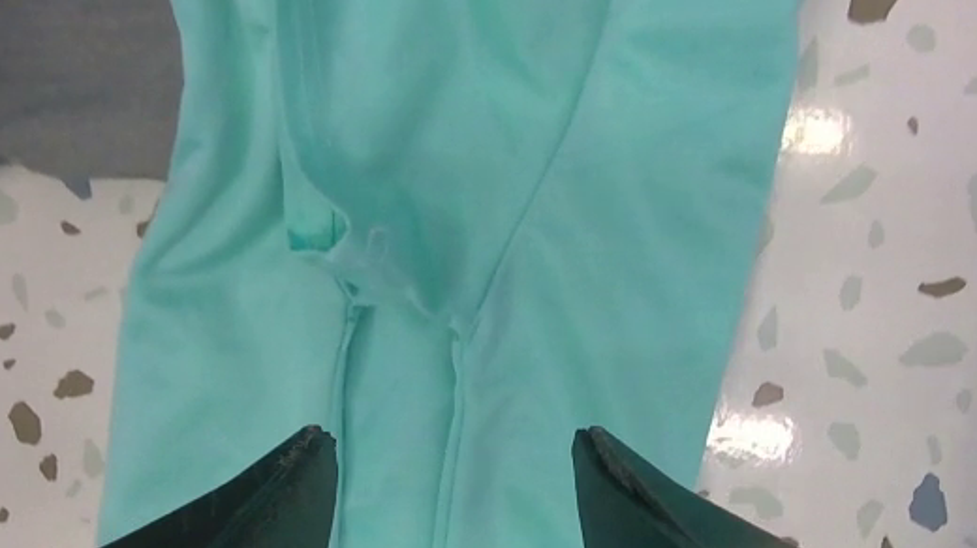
Q: From where this photo was taken, how far away is the grey cloth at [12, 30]? I need it in centimeters.
A: 24.9cm
Q: so is the grey cloth left of the tool tip or what
A: yes
